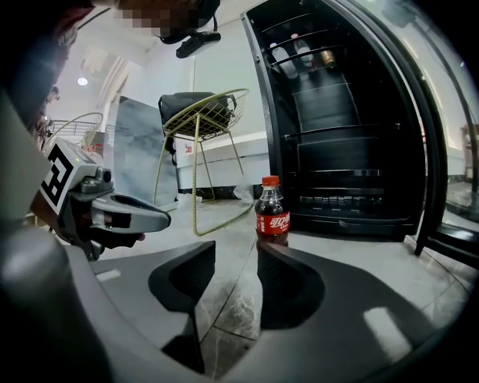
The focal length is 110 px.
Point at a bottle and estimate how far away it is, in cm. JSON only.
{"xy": [272, 215], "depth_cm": 17.7}
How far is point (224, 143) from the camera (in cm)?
95.0
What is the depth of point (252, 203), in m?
0.621
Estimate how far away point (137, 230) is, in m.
0.110
